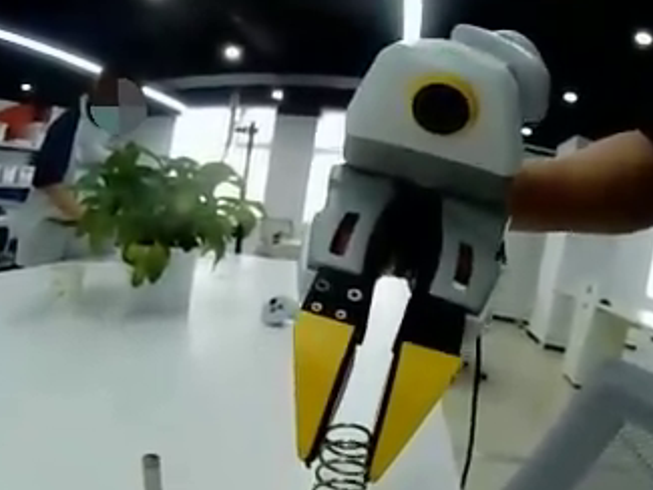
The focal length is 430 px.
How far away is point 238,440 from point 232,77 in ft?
17.779

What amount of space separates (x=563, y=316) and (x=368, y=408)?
14.993 feet

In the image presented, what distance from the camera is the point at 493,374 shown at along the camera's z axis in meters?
3.260

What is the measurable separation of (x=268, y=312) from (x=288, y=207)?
4.824 m

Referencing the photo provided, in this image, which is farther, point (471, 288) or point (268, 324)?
point (268, 324)

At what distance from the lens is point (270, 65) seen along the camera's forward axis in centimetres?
487.0

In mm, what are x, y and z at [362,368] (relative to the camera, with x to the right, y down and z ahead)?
(53, 180, 602)

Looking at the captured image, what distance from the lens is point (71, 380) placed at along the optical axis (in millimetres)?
419

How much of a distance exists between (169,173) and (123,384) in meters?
0.474

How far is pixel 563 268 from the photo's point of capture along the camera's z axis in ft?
14.262

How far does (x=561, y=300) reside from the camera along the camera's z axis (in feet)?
13.800

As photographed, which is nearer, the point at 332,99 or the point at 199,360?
the point at 199,360

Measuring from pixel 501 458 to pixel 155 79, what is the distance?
18.543ft

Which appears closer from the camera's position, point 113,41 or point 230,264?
point 230,264

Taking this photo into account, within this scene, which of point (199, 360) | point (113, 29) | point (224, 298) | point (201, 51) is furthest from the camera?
point (201, 51)

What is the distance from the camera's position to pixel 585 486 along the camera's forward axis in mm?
209

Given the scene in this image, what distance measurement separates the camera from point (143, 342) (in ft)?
1.937

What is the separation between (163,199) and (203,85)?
5076 millimetres

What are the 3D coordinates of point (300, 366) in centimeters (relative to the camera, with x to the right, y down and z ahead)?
(-0.8, 3.8, 13.0)

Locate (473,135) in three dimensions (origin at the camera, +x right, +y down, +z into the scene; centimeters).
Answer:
(5.8, -4.6, 16.2)

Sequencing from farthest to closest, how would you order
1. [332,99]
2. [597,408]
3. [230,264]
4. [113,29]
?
[332,99]
[113,29]
[230,264]
[597,408]

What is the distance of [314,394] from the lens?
4.90 inches

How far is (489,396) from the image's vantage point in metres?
2.771
